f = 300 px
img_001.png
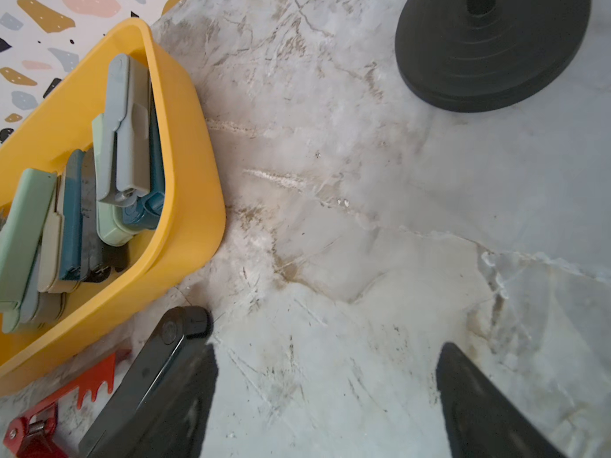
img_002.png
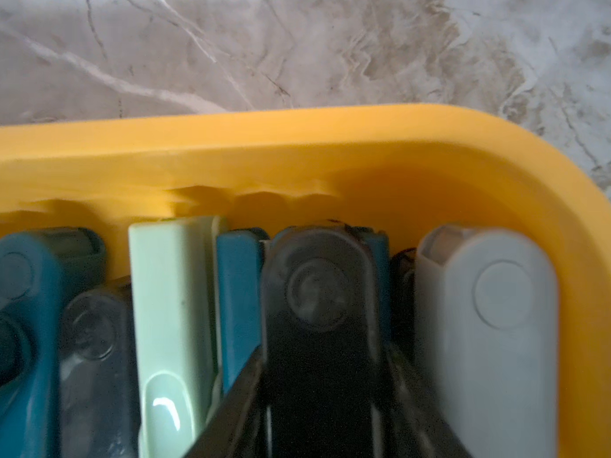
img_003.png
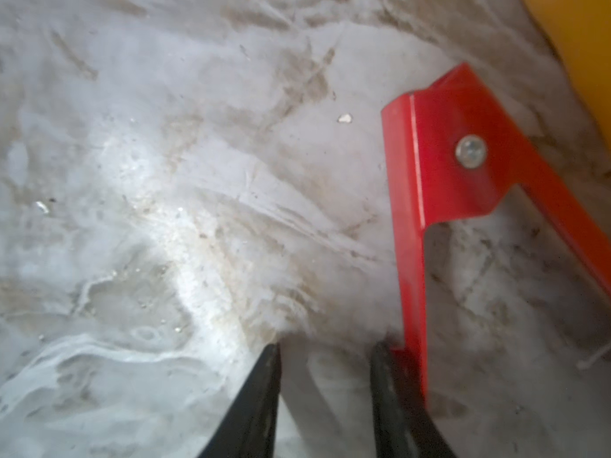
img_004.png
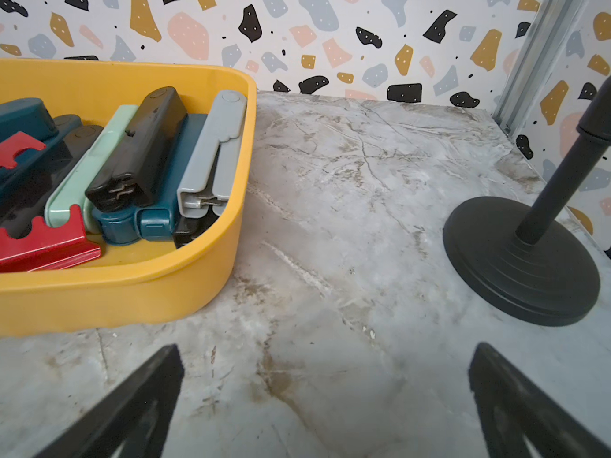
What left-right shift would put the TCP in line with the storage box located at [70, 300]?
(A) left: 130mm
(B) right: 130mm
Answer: (A)
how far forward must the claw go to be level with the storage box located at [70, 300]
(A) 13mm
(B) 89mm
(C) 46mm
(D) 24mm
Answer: (C)
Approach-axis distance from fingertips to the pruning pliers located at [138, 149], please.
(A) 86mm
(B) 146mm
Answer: (B)
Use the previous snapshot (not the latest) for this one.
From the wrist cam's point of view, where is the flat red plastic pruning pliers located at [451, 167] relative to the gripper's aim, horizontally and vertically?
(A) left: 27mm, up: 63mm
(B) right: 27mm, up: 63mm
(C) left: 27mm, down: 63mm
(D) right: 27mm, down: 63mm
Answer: (B)
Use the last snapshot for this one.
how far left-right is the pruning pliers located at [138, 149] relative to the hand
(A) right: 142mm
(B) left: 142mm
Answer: (B)
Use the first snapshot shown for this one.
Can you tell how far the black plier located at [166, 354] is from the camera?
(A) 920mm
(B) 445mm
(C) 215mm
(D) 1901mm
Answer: (C)
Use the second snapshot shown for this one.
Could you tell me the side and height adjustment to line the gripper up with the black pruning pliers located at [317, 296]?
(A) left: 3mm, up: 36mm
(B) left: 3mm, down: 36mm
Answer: (A)
